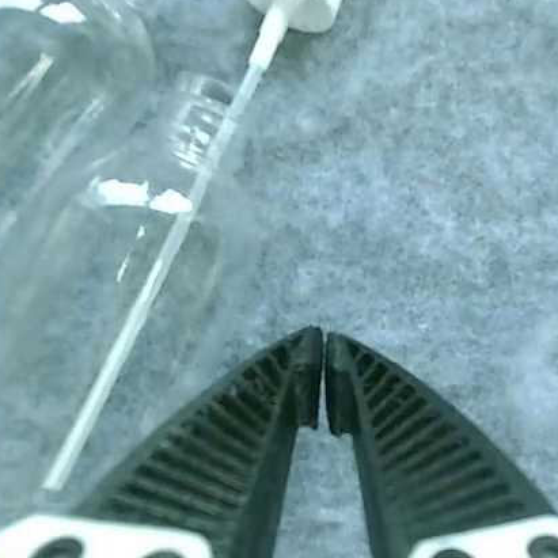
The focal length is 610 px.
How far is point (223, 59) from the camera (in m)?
0.144
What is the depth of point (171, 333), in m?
0.134
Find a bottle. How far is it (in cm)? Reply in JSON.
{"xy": [79, 287], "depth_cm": 13.7}
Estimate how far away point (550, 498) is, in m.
0.128
